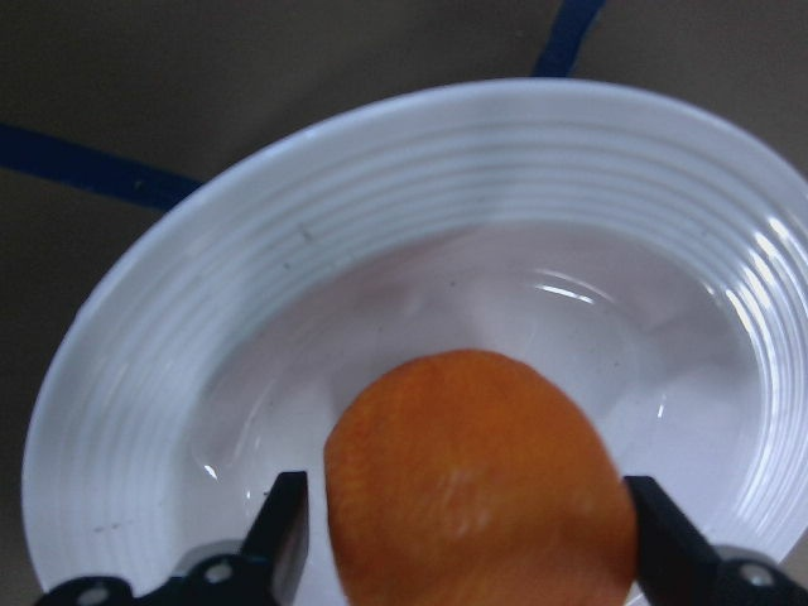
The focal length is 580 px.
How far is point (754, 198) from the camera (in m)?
0.161
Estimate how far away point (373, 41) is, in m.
0.162
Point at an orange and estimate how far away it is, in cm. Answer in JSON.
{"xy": [477, 493], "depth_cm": 13.2}
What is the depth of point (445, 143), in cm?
14.1
